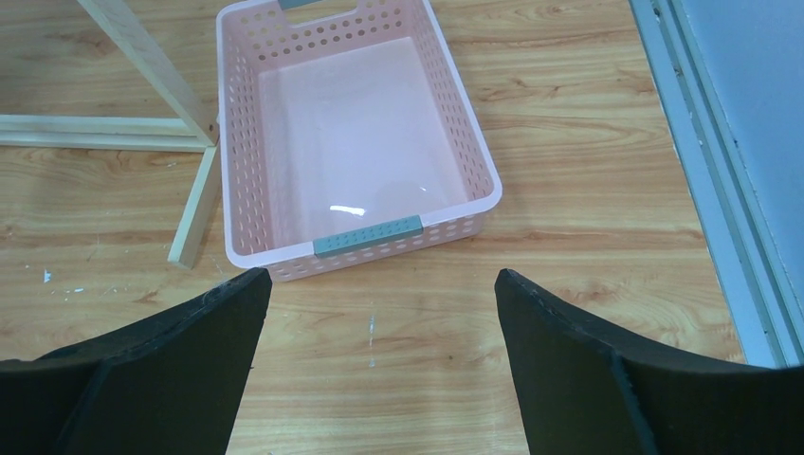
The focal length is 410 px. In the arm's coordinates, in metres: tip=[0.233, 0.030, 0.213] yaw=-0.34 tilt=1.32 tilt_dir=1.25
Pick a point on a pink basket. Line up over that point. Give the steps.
Pink basket: at (361, 179)
Spot straight below the gripper: (416, 357)
Error right in the image: about -0.051 m
Error up in the image: about 0.171 m
Image right, in the arm's axes = (cos(yaw), sin(yaw)) = (cos(-0.34), sin(-0.34)) = (0.943, -0.333)
Image up, in the arm's axes = (-sin(yaw), cos(yaw)) = (0.333, 0.943)
Move = error right * image right + error up * image up = -0.051 * (0.943, -0.333) + 0.171 * (0.333, 0.943) = (0.009, 0.178) m
New position = tip + move = (0.233, 0.030) + (0.009, 0.178) = (0.242, 0.208) m
Distance to move = sqrt(0.009^2 + 0.178^2) = 0.178 m
Lined up already (within 0.02 m)? 0.178 >= 0.02, so no
